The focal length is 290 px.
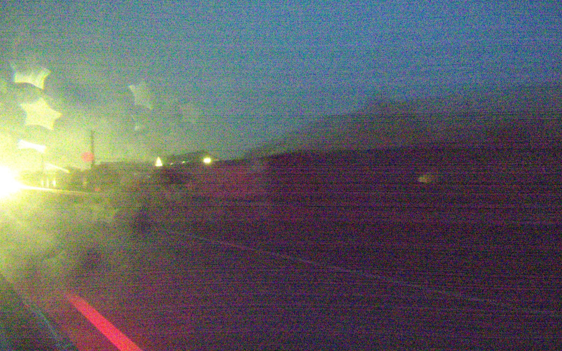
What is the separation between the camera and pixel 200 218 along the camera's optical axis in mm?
10727

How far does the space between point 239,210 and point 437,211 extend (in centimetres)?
491

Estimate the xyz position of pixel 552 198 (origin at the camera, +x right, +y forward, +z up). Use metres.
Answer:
(4.50, 4.76, -0.38)

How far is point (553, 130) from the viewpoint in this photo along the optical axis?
4786mm

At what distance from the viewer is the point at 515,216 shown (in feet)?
16.7

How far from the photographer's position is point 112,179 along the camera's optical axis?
18015 mm

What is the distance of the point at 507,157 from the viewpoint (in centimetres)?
514

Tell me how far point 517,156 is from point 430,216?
1.79 metres

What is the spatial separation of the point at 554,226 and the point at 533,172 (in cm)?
88

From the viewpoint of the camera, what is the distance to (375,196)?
22.2ft

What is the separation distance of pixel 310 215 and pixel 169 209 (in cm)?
849

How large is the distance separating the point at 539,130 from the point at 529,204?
1225 mm

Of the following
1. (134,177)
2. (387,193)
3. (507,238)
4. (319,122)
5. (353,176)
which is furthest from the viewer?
(134,177)

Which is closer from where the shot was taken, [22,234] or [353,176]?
[353,176]

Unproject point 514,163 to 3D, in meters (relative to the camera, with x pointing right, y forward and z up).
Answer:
(4.14, 5.07, 0.18)

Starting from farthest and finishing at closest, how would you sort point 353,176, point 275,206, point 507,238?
point 275,206 → point 353,176 → point 507,238

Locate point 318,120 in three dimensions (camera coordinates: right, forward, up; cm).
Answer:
(142, 1005, 179)

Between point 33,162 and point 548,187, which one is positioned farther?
point 33,162

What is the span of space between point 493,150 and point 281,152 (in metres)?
5.06

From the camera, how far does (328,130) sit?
974 cm

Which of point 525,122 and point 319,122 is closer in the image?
point 525,122

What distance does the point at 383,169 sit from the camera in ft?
21.8

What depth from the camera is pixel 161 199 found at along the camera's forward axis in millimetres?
11434
